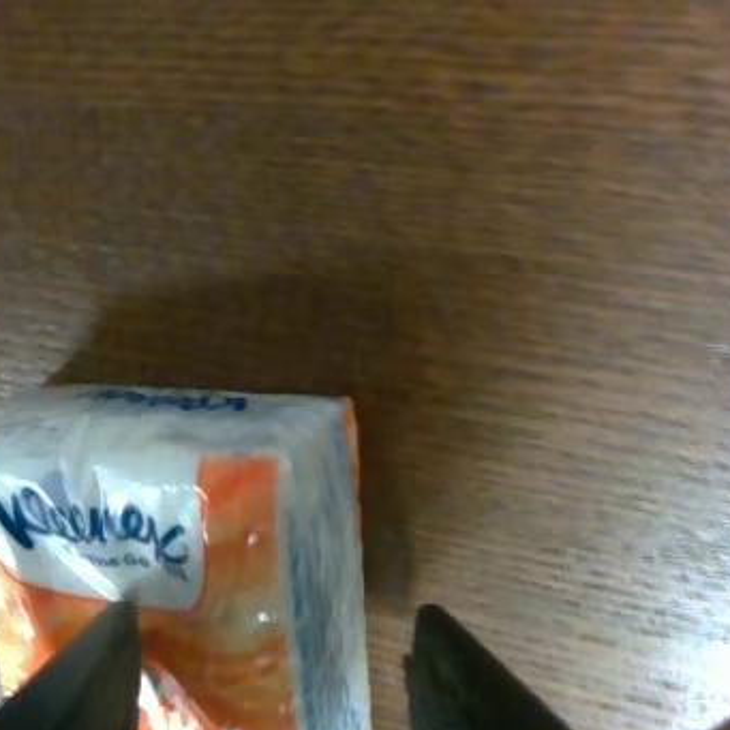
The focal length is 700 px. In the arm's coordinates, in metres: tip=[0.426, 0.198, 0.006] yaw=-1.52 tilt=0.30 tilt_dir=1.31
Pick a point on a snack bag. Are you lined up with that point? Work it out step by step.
Snack bag: at (153, 495)
Spot straight below the gripper: (270, 638)
Offset right in the image ≈ -0.011 m
Offset up in the image ≈ 0.027 m
Image right, in the arm's axes = (cos(yaw), sin(yaw)) = (cos(-1.52), sin(-1.52)) = (0.051, -0.999)
Image up, in the arm's axes = (-sin(yaw), cos(yaw)) = (0.999, 0.051)
Move = offset right × image right + offset up × image up = -0.011 × (0.051, -0.999) + 0.027 × (0.999, 0.051) = (0.026, 0.012) m
Target = tip + move = (0.426, 0.198) + (0.026, 0.012) = (0.452, 0.210) m
Distance to move = √(0.026² + 0.012²) = 0.029 m
Lined up (within 0.02 m)? 0.029 ≥ 0.02, so no
